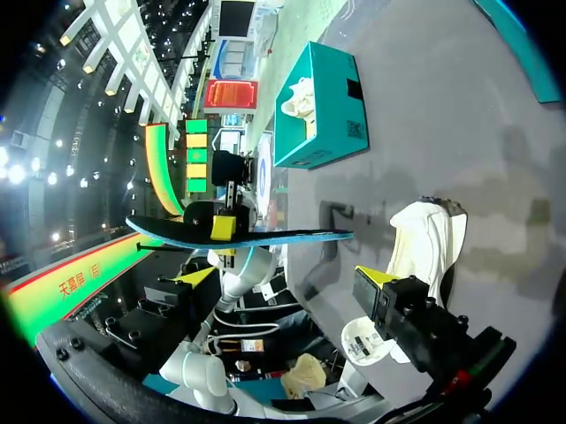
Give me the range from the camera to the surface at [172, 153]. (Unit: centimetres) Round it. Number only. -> 686
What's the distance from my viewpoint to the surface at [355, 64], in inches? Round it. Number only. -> 15
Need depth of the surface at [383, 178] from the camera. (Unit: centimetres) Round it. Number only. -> 36
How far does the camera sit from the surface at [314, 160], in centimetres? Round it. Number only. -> 57
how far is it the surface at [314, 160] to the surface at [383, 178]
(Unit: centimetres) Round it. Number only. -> 25
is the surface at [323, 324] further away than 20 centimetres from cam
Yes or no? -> Yes
